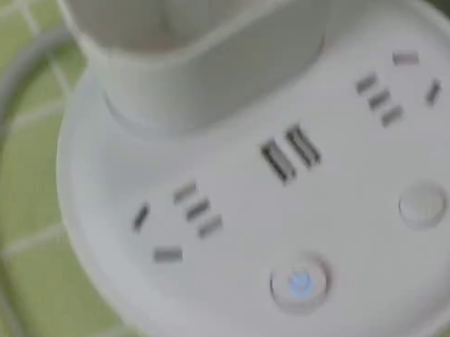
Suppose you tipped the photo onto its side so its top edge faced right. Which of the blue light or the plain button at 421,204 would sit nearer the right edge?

the plain button

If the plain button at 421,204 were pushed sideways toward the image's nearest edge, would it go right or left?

right

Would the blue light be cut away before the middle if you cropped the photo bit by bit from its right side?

yes

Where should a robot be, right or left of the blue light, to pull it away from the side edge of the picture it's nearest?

left

